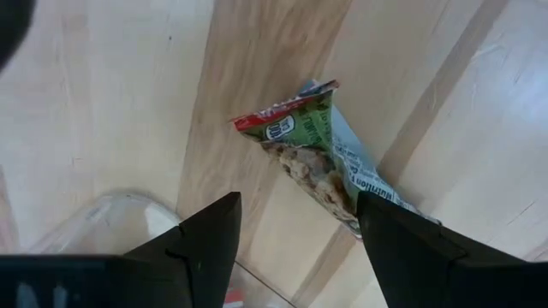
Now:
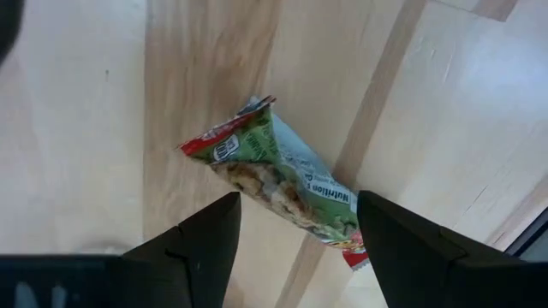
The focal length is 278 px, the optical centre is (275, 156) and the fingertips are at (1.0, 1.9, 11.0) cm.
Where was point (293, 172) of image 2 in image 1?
[341, 162]
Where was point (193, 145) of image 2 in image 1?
[246, 121]
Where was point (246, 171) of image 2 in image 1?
[296, 154]
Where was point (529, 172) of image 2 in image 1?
out of view
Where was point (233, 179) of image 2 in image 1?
[282, 160]
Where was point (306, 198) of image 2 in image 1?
[351, 190]
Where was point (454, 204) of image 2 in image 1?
[494, 217]
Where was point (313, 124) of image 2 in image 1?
[366, 117]
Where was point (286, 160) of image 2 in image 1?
[336, 149]
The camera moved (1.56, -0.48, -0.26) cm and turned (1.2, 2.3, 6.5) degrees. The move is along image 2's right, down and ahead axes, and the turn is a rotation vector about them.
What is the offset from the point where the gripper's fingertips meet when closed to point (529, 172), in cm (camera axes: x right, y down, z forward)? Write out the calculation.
Same point in image 1: out of view, so can't triangulate
Depth by eye ≈ 15.3 cm
Right of the camera ≈ 14.2 cm
Down from the camera ≈ 0.9 cm
Offset = (right, down, depth) − fingertips = (14.2, 0.9, 15.3) − (1.0, 1.9, 11.0) = (13.2, -1.0, 4.3) cm
Between the fingers? no
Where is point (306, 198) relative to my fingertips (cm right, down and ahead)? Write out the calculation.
Same point in image 1: (351, 190)
Lens distortion: small
With the camera's turn undone = (351, 190) rotated by (-1.2, -2.3, -6.5) degrees = (343, 187)
Disparity in x = 343 − 306 = 37 px
Pixels from centre = 343 − 275 = 68 px
Depth = (focal length × move right − pixels from centre × move ahead) ÷ disparity = (278 × 1.56 − 68 × (-0.26)) ÷ 37 = (433.68 − (-17.68)) ÷ 37 = 451.36 ÷ 37 = 12.2 cm
Right of the camera = (x − centre x) × depth ÷ focal length = (306 − 275) × 12.2 ÷ 278 = 1.4 cm
Down from the camera = (y − centre y) × depth ÷ focal length = (198 − 156) × 12.2 ÷ 278 = 1.8 cm
Offset = (right, down, depth) − fingertips = (1.4, 1.8, 12.2) − (1.0, 1.9, 11.0) = (0.4, -0.1, 1.2) cm
Between the fingers? maybe
